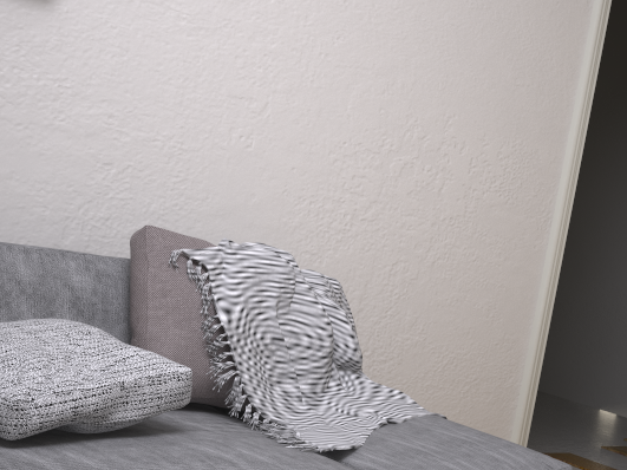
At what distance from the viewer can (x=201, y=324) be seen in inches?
92.5

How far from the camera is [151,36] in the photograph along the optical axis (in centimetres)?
277

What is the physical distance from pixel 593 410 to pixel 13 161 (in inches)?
207

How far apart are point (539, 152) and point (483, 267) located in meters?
0.47

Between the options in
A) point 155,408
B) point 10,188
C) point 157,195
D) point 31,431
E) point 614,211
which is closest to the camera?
point 31,431

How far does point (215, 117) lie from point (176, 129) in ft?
0.40

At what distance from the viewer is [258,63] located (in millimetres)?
2959

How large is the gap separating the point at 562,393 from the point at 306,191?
478 cm

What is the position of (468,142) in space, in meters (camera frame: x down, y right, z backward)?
(-0.31, 0.51, -3.45)

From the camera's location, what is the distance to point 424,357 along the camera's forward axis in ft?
11.3

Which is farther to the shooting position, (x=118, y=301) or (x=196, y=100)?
(x=196, y=100)

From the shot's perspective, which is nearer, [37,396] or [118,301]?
[37,396]

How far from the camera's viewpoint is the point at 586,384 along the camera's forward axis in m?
7.19

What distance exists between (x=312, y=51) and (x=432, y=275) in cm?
85

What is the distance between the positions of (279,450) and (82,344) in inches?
16.6

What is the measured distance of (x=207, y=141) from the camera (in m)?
2.90

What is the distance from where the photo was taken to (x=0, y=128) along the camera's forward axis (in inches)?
102

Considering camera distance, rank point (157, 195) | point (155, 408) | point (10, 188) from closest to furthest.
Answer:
point (155, 408), point (10, 188), point (157, 195)

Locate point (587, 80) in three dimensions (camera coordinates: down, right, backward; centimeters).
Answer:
(-56, 99, -372)

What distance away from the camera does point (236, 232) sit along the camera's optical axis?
298 cm

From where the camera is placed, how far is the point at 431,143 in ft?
11.0

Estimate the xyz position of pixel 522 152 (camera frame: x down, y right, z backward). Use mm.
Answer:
(-288, 728, -3611)
